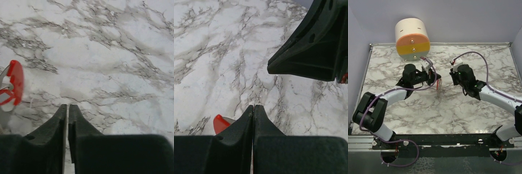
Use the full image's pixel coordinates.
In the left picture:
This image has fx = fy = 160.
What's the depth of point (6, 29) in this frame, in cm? About 31.3 cm
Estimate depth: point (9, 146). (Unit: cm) About 3.4 cm
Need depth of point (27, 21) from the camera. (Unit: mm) About 322 mm
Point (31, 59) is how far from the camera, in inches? About 12.0 in
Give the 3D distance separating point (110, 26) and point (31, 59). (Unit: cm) About 18.4 cm
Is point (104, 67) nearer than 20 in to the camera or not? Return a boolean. True
